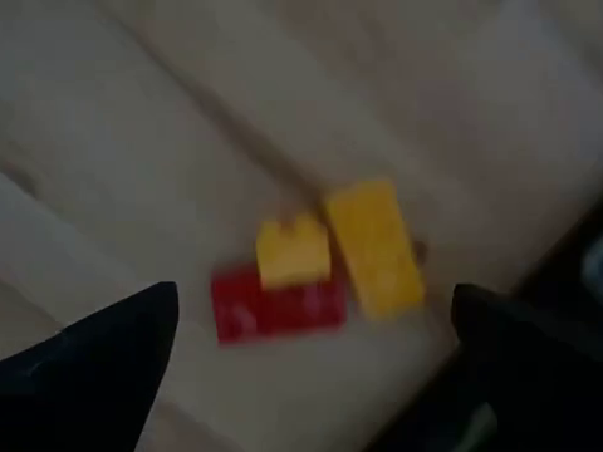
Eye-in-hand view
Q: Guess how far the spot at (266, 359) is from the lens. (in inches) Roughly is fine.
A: 9
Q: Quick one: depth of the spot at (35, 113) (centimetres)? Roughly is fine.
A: 19
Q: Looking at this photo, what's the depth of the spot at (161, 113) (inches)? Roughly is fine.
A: 8
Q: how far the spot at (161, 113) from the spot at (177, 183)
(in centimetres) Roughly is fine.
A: 3
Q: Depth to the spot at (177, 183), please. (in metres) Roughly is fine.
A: 0.20
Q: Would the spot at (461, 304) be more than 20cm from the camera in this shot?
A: No
